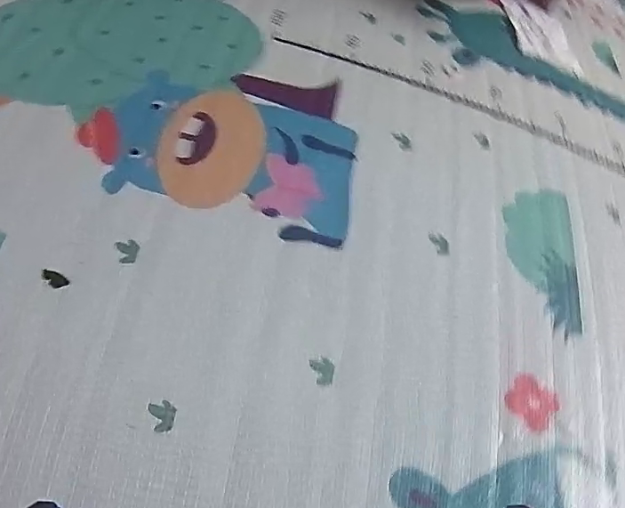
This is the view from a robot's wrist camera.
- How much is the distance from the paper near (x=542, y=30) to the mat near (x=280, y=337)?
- ~77.5 centimeters
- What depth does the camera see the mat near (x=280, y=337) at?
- ~53.7 centimeters
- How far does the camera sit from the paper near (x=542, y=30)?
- ~102.0 centimeters
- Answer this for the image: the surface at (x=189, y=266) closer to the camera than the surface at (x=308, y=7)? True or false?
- true
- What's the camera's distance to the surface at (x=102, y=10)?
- ~74.2 centimeters
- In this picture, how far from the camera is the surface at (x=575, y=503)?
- ~52.1 centimeters
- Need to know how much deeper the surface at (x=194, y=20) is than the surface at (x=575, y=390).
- ~17.7 centimeters
